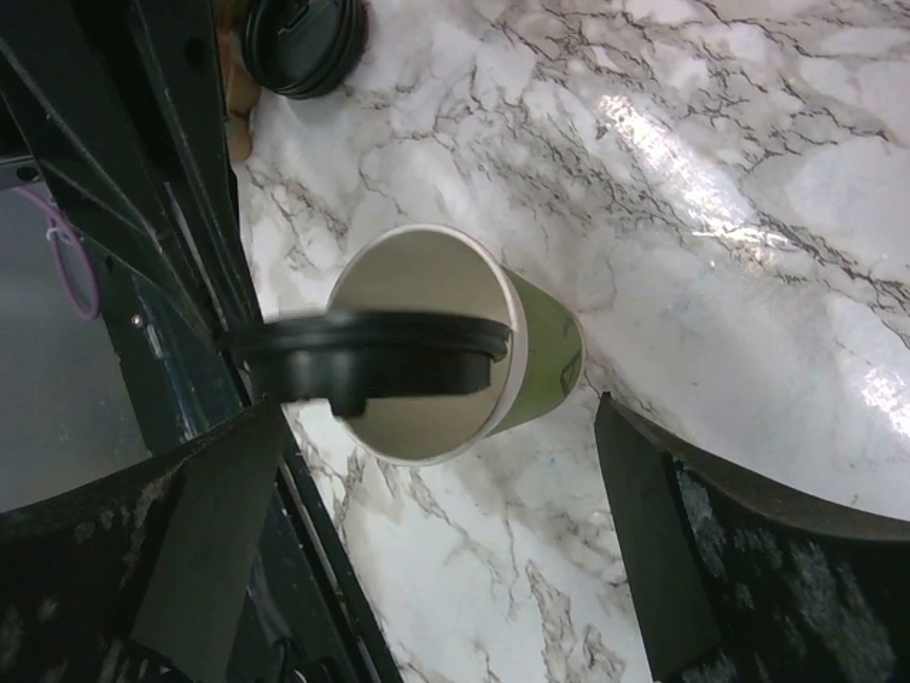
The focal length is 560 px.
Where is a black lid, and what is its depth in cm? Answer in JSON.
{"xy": [343, 356], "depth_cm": 14.1}
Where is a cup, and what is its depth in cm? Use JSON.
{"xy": [431, 269], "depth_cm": 22.7}
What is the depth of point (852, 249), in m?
0.225
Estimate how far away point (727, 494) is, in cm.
8.4
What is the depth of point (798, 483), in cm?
23.1
